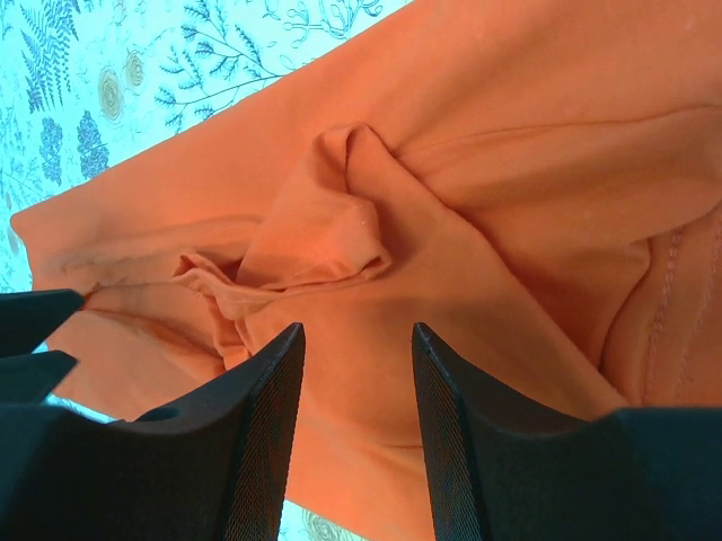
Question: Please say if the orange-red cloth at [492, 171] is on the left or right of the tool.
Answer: right

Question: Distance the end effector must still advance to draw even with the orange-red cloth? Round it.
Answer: 1 inch

